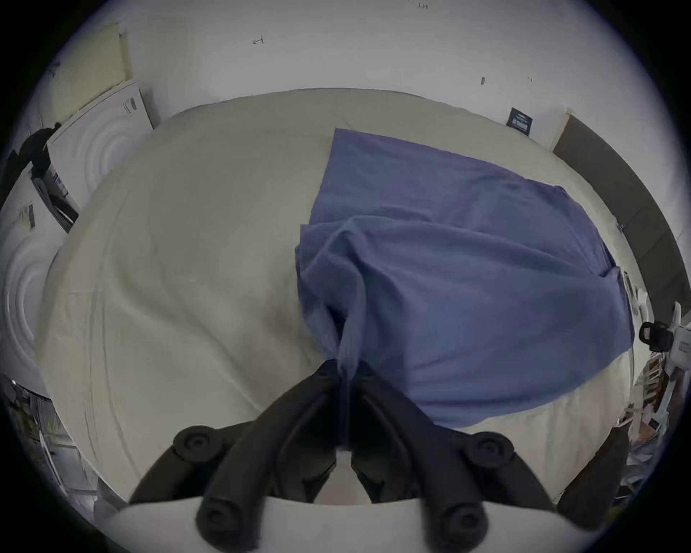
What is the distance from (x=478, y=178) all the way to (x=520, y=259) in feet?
0.44

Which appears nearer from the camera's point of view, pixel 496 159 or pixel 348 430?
pixel 348 430

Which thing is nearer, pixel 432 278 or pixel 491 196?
pixel 432 278

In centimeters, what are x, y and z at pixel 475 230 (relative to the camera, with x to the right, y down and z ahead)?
(15.3, -5.5, 20.8)

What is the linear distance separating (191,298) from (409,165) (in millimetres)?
299

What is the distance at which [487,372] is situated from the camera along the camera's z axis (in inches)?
6.27

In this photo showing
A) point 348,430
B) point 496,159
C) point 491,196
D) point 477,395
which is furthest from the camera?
point 496,159

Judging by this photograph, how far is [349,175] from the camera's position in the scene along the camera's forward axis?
0.22 m

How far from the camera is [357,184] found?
221mm

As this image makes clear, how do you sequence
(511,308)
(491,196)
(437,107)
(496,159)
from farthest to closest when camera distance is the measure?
1. (437,107)
2. (496,159)
3. (491,196)
4. (511,308)

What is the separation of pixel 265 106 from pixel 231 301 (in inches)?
21.14

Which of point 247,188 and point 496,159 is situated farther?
point 496,159

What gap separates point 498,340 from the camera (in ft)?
0.56

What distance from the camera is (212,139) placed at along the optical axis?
27.5 centimetres

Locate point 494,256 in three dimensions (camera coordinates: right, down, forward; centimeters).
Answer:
(17.3, -2.4, 19.8)

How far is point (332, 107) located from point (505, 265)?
462 millimetres

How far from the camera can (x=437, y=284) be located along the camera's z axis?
0.609 ft

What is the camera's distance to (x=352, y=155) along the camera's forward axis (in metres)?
0.24

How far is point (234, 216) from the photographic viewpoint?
0.17m

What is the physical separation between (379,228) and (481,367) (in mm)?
174

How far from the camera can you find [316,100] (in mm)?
411

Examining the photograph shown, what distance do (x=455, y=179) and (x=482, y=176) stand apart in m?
0.06

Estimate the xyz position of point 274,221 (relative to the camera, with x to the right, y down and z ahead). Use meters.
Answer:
(-0.066, -0.052, 0.178)
